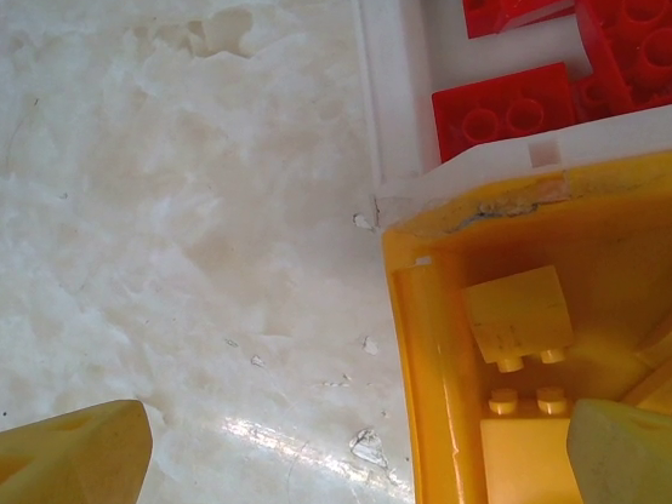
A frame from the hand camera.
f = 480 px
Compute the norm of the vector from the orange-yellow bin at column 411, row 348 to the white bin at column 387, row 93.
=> From the orange-yellow bin at column 411, row 348 to the white bin at column 387, row 93 it is 92 millimetres.
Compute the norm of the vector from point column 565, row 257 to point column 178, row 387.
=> From point column 565, row 257 to point column 178, row 387 it is 187 millimetres.
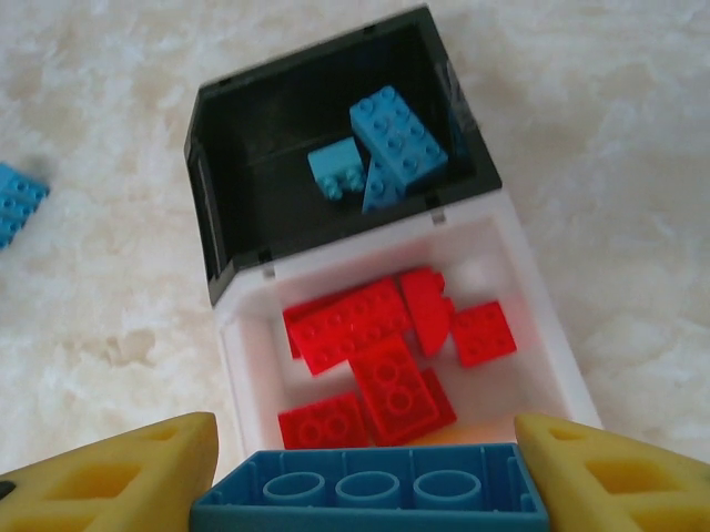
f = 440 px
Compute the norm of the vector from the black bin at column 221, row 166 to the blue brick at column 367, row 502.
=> From the black bin at column 221, row 166 to the blue brick at column 367, row 502 it is 280 millimetres.
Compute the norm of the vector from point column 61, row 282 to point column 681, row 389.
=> From point column 61, row 282 to point column 681, row 389 it is 428 millimetres.
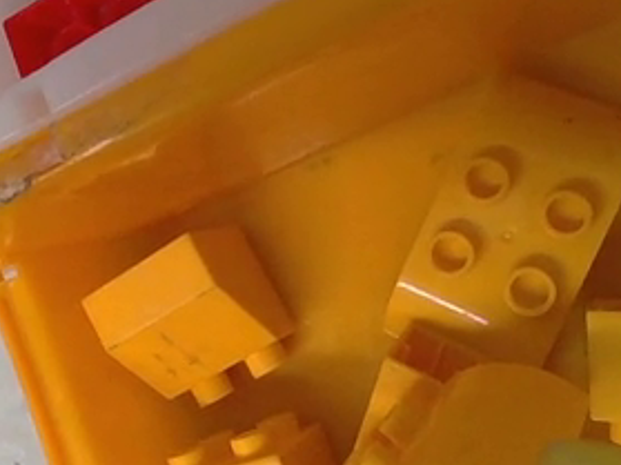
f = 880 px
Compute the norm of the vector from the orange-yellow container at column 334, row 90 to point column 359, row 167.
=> From the orange-yellow container at column 334, row 90 to point column 359, row 167 it is 52 millimetres.
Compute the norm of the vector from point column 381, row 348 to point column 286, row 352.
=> From point column 381, row 348 to point column 286, row 352 it is 22 millimetres.
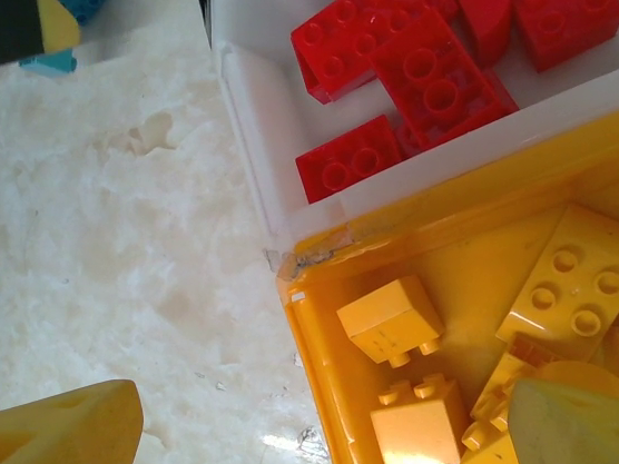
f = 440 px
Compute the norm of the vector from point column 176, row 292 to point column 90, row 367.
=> From point column 176, row 292 to point column 90, row 367 it is 95 millimetres.
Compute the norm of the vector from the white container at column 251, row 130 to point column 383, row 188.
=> From the white container at column 251, row 130 to point column 383, row 188 it is 92 millimetres.
